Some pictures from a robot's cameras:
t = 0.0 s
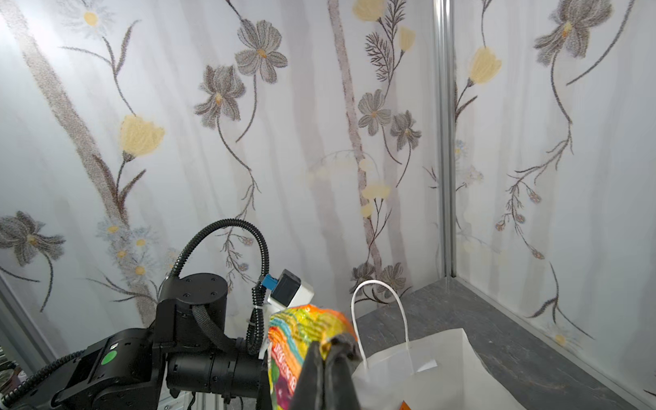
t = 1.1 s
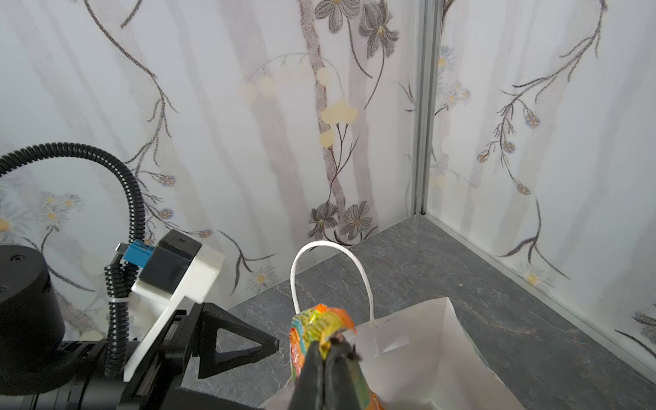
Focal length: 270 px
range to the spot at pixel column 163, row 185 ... 48.7cm.
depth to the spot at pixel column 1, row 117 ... 35.6cm.
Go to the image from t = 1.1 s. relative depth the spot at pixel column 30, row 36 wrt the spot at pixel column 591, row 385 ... -9.2cm.
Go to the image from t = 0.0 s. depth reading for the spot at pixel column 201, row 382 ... 31.1cm.
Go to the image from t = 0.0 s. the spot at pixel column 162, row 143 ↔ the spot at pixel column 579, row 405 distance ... 91.0cm.
